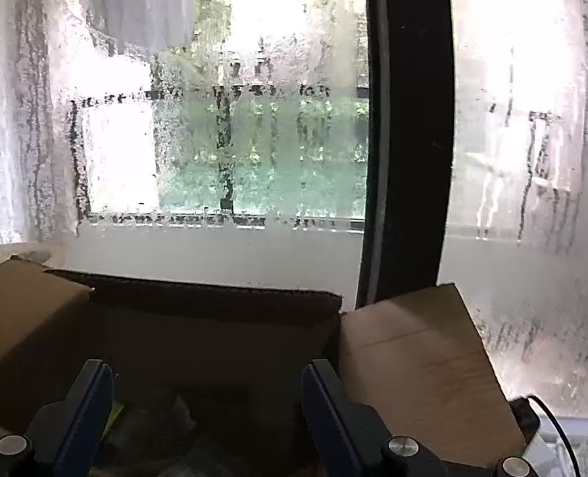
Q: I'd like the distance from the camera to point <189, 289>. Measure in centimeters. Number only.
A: 31.1
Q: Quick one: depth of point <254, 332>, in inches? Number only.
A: 16.1
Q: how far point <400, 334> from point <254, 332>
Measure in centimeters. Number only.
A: 15.8
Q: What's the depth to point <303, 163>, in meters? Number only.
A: 0.410
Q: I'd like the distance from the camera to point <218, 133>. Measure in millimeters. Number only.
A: 399
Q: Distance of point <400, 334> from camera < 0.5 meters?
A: Yes
